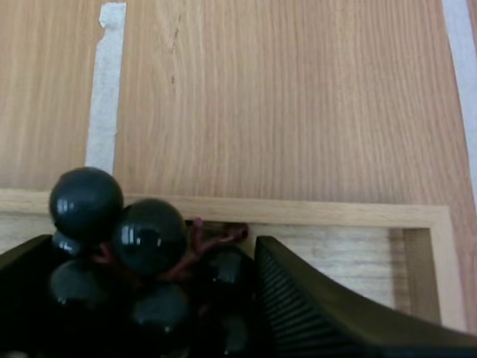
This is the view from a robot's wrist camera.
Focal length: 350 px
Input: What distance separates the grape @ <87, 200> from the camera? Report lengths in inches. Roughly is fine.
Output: 3 inches.
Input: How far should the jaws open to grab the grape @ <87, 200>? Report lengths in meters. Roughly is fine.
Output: 0.02 meters.
